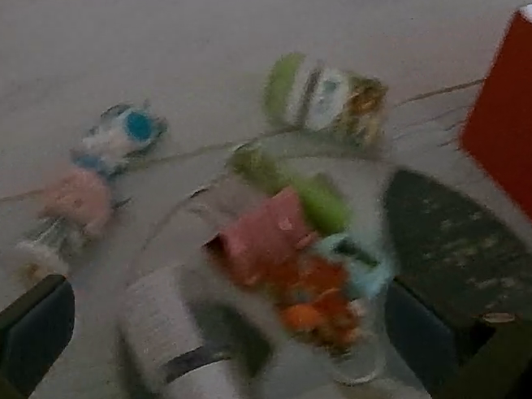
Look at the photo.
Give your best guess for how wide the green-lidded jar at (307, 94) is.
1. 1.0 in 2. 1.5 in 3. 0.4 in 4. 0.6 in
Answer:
2.
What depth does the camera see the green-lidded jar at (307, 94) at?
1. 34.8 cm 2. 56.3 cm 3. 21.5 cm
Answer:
1.
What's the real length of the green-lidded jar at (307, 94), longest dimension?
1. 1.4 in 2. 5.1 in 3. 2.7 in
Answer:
3.
